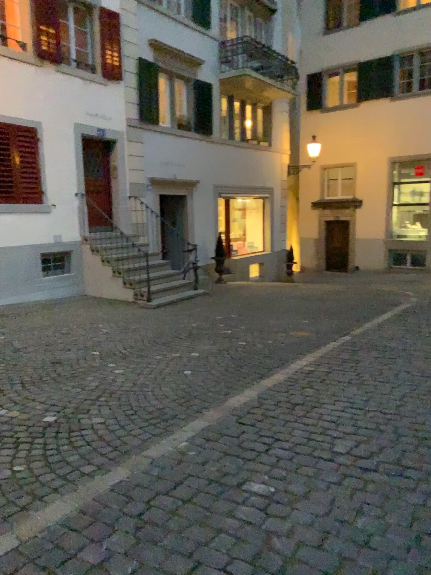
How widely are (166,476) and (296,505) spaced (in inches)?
30.5

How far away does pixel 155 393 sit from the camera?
425 centimetres

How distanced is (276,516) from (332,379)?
238 centimetres

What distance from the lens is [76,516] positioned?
237 cm

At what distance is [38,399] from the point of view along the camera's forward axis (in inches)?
157

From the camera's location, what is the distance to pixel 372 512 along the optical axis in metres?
2.38

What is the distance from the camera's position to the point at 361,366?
498 centimetres

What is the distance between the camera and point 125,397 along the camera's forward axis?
4105mm

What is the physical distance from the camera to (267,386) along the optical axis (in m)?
4.43

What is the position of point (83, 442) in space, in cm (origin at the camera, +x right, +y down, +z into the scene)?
(-89, 109, 320)

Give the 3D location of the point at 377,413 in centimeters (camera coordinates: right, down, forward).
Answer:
(127, 103, 368)

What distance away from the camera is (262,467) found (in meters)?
2.86

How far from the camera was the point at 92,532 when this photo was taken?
7.36 feet

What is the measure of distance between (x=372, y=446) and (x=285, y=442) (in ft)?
1.87

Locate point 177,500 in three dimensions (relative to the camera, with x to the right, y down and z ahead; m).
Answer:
(-0.20, 1.16, 2.50)
